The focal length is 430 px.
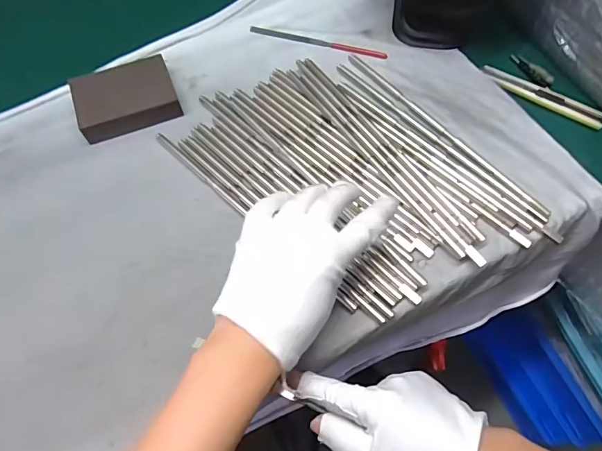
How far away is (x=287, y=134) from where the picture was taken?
1.383 ft

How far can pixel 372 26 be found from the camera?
0.485m

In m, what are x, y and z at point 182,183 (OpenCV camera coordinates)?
(-0.111, -0.039, 0.403)

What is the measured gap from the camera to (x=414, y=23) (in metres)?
0.467

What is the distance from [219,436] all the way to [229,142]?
0.269 m

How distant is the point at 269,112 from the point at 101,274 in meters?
0.221

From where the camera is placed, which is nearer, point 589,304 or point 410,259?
point 410,259

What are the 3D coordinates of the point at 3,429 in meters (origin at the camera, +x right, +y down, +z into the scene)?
(-0.226, 0.155, 0.328)

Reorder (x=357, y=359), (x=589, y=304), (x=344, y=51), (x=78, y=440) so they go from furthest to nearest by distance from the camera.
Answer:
1. (x=589, y=304)
2. (x=344, y=51)
3. (x=357, y=359)
4. (x=78, y=440)

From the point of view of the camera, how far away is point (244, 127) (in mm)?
428

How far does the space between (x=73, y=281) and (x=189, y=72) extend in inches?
9.63

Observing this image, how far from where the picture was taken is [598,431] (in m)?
0.699

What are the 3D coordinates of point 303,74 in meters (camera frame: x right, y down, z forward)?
(0.002, -0.158, 0.450)

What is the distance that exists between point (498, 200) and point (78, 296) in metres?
0.372

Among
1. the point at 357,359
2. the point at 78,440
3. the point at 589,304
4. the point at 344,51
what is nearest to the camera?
the point at 78,440

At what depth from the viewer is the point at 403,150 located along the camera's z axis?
402 millimetres

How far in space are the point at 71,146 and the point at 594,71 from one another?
517 millimetres

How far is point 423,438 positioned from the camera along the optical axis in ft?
0.909

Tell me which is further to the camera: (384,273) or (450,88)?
(450,88)

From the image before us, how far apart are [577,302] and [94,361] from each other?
2.006 feet

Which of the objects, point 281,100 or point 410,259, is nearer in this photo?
point 410,259

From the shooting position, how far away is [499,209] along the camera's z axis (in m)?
0.373

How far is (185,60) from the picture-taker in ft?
1.524
